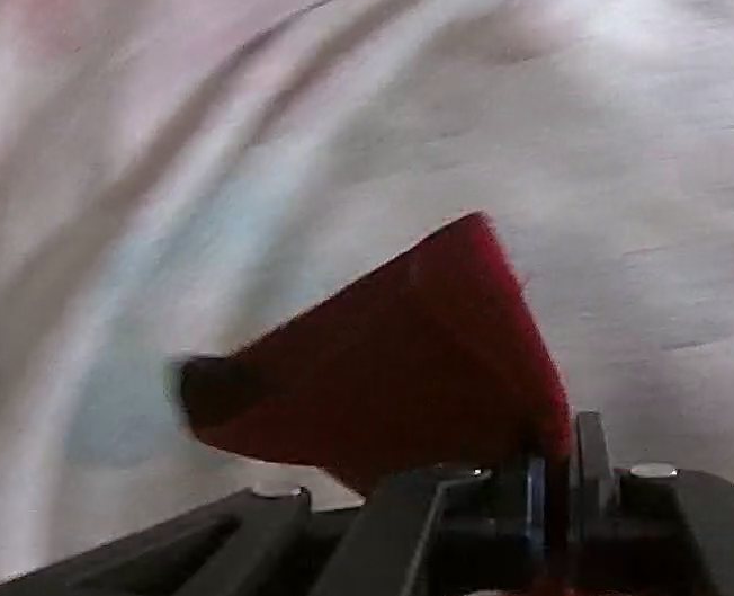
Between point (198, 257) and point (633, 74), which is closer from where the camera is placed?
point (198, 257)

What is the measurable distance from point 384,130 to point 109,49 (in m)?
0.149

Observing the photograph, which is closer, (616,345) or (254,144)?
(616,345)

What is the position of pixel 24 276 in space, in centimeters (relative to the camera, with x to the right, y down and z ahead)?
(-14.8, -0.6, 34.0)

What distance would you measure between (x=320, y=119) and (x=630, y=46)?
0.694 ft

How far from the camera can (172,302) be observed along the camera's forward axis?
0.355 metres

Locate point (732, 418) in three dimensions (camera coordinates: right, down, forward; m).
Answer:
(0.146, 0.051, 0.320)

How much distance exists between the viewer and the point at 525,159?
422 mm

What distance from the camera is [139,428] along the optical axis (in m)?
0.321

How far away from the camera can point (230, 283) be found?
368mm

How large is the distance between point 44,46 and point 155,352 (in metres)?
0.146

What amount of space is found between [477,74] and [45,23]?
0.792 ft

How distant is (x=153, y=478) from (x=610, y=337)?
197 millimetres

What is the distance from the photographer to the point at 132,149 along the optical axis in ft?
1.273

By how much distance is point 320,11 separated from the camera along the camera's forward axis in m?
0.474

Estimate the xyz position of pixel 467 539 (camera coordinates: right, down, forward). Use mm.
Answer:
(11, 29, 99)

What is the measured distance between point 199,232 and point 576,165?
191 mm

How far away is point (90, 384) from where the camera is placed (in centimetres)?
32.6

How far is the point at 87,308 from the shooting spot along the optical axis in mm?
337

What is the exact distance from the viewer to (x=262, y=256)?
0.380 metres
